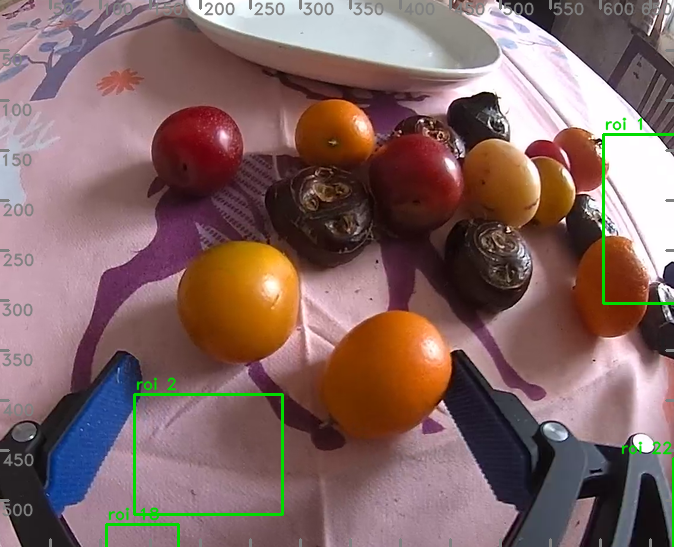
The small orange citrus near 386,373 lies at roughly 9.4 centimeters from the camera.
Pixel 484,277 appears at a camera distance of 13.3 centimeters.
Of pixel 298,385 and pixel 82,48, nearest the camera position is pixel 298,385.
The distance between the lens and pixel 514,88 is 27.7 centimeters.
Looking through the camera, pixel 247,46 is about 17.1 centimeters away.
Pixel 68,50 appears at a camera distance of 20.5 centimeters.
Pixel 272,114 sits 18.6 centimeters from the camera.
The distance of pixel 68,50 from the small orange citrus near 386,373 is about 34.2 centimeters.
